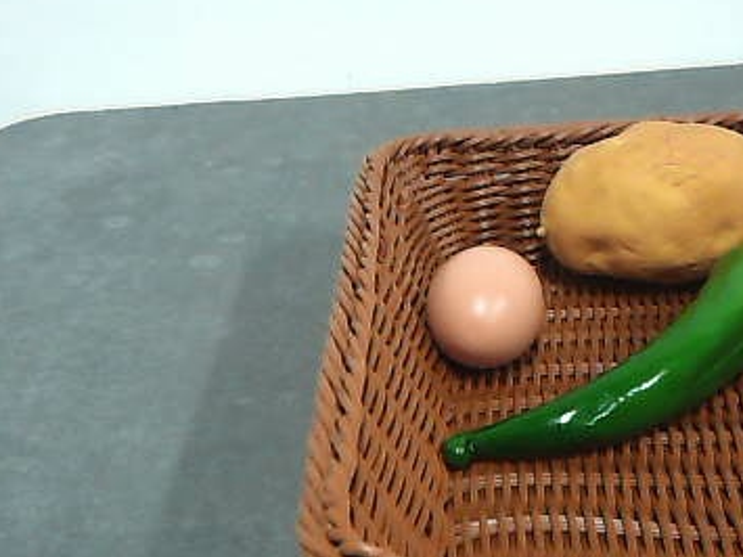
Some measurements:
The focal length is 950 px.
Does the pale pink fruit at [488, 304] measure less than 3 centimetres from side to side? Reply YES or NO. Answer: NO
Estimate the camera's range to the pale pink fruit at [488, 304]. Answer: 33.7 centimetres
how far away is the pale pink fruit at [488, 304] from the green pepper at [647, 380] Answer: 6.2 centimetres
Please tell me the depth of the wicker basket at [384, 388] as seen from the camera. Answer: 28.6 centimetres
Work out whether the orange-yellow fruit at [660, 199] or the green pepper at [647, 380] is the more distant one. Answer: The orange-yellow fruit
